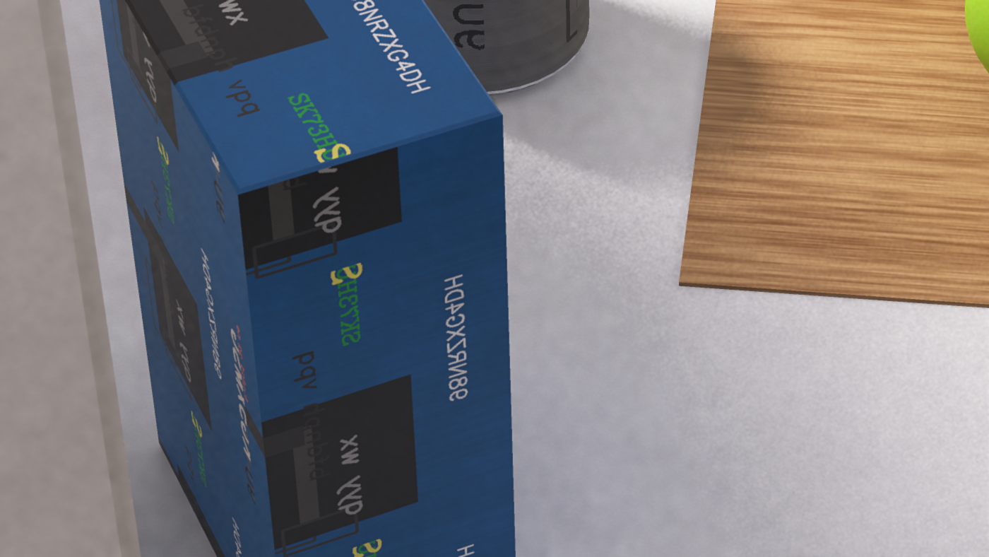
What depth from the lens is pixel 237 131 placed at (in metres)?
0.690

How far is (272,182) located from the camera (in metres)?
0.678

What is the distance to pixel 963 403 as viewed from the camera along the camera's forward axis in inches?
33.72

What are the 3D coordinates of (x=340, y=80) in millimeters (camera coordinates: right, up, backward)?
(-33, 43, -701)

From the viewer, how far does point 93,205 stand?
3.026ft

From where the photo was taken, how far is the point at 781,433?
33.46 inches

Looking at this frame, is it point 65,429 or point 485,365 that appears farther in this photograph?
point 485,365

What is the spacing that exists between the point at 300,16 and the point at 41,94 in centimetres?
25.7

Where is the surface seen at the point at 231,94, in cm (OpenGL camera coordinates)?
(-5.6, 4.0, -69.9)

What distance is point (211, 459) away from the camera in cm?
79.0

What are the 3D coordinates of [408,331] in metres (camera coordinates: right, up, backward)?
(-0.019, -0.012, -0.723)

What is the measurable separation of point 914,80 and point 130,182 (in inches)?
10.74

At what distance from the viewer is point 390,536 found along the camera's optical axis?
76.4 centimetres

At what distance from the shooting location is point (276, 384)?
71.6 cm

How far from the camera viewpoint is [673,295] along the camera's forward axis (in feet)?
2.918

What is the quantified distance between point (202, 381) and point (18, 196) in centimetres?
29.9

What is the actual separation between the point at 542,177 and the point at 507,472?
17.7cm

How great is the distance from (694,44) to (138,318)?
7.64 inches

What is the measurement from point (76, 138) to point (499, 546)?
32.5 centimetres

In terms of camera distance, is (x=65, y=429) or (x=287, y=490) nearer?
(x=65, y=429)
